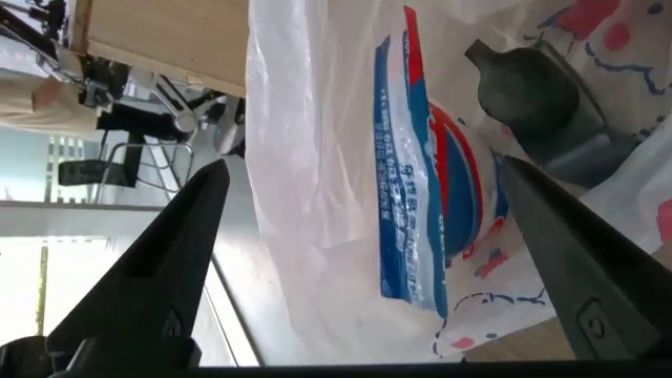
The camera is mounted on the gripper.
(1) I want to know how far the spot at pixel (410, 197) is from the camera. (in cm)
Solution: 16.1 centimetres
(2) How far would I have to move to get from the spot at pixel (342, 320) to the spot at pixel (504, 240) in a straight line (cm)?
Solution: 13.9 centimetres
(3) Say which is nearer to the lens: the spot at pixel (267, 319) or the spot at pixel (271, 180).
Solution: the spot at pixel (271, 180)
